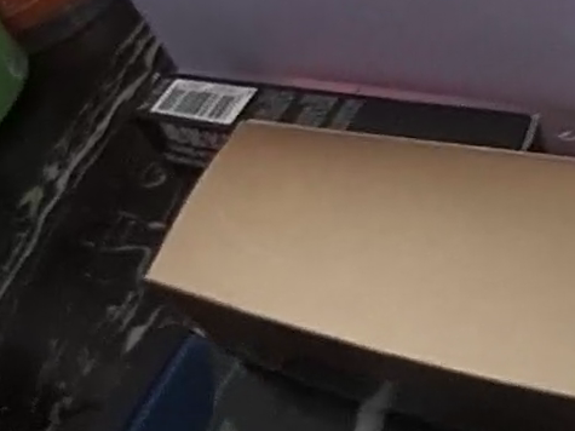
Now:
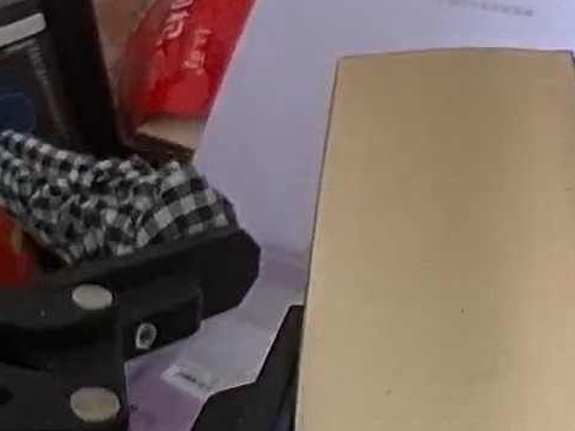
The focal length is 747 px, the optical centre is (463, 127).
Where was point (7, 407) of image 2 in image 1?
on the gripper
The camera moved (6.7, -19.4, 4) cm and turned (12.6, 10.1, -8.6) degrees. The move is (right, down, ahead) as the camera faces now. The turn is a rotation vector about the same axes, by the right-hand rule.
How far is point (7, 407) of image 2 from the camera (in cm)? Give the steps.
Match in image 1: it moves with the camera, so can't triangulate
Depth ≈ 8.1 cm
